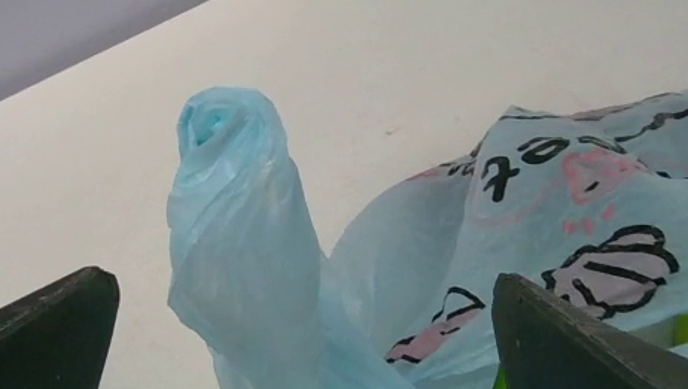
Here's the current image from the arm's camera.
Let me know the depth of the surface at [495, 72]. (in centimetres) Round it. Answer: 47 cm
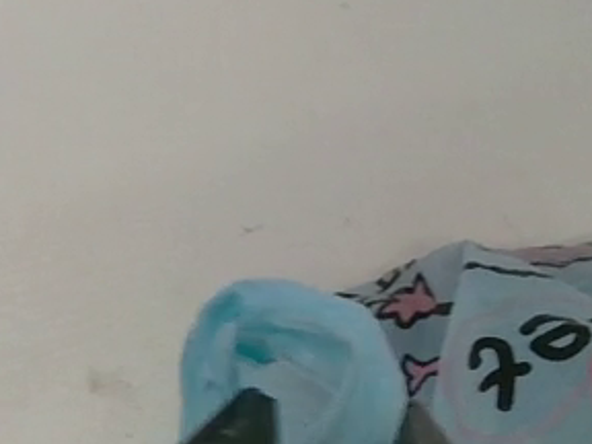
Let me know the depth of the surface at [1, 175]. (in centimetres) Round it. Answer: 46 cm
